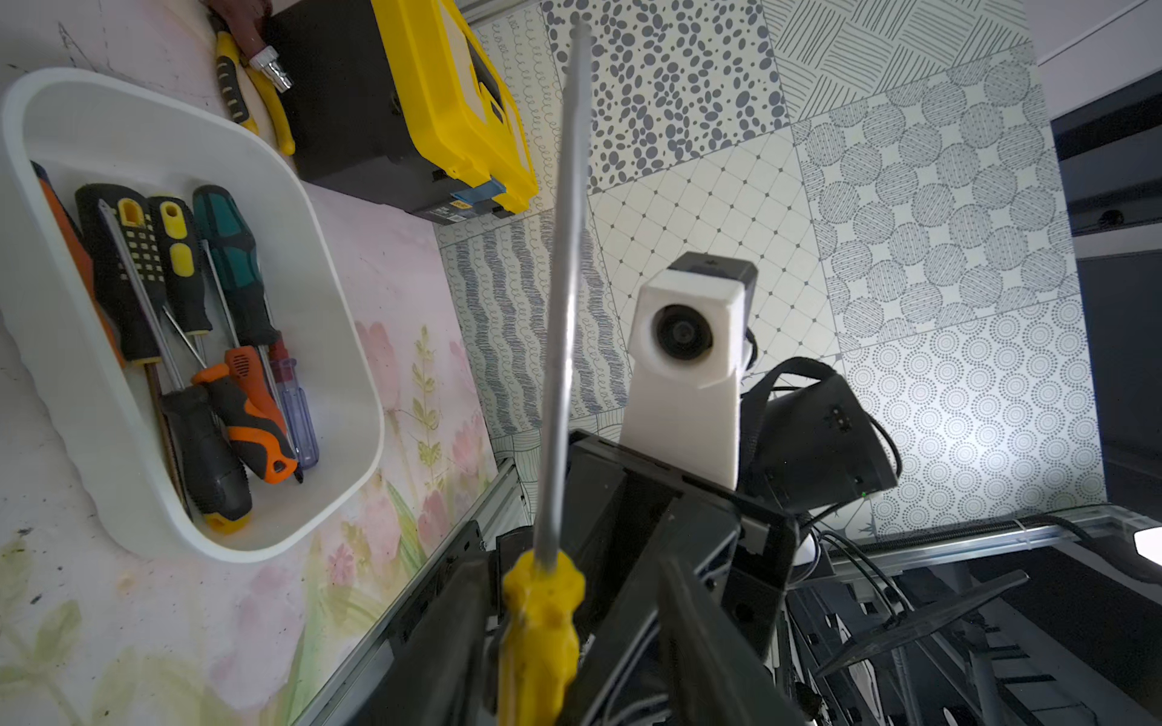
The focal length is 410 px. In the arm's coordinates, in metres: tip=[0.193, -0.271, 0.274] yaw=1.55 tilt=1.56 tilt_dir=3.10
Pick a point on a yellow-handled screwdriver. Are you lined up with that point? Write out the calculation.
Yellow-handled screwdriver: at (546, 669)
Spot straight below the gripper: (573, 583)
Offset right in the image ≈ 0.005 m (measured in the arm's xy plane; from this camera angle, the point appears left of the landing spot)
Offset up in the image ≈ -0.013 m
Image right, in the arm's axes = (cos(yaw), sin(yaw)) = (cos(1.55), sin(1.55)) = (0.021, 1.000)
Image up, in the arm's axes = (-sin(yaw), cos(yaw)) = (-1.000, 0.021)
Move = offset right · image right + offset up · image up = 0.005 · (0.021, 1.000) + (-0.013) · (-1.000, 0.021) = (0.013, 0.005) m
Goal = tip + move = (0.193, -0.271) + (0.013, 0.005) = (0.206, -0.266) m
Length of the move = √(0.013² + 0.005²) = 0.014 m
Lined up (within 0.02 m)? 0.014 < 0.02, so yes
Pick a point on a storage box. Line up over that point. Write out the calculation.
Storage box: at (98, 129)
Spot straight below the gripper: (573, 583)
Offset right in the image ≈ -0.173 m
Offset up in the image ≈ 0.188 m
Image right, in the arm's axes = (cos(yaw), sin(yaw)) = (cos(1.55), sin(1.55)) = (0.021, 1.000)
Image up, in the arm's axes = (-sin(yaw), cos(yaw)) = (-1.000, 0.021)
Move = offset right · image right + offset up · image up = -0.173 · (0.021, 1.000) + 0.188 · (-1.000, 0.021) = (-0.192, -0.169) m
Goal = tip + move = (0.193, -0.271) + (-0.192, -0.169) = (0.001, -0.440) m
Length of the move = √((-0.192)² + (-0.169)²) = 0.256 m
Lined up already (within 0.02 m)? 0.256 ≥ 0.02, so no
